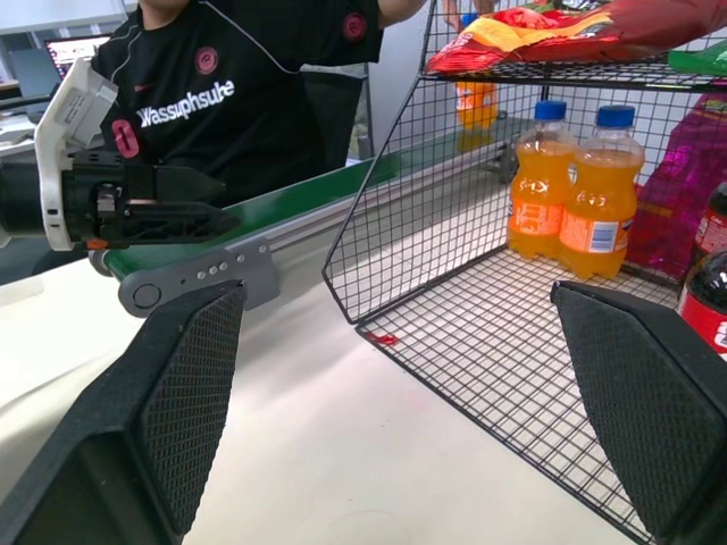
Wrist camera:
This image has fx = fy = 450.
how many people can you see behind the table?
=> just one
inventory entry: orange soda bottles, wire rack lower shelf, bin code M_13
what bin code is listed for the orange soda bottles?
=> M_13
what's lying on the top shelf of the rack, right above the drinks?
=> a red snack bag
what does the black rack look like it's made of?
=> it looks like it's made of metal wire mesh.
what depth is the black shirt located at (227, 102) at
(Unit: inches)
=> roughly 32 inches
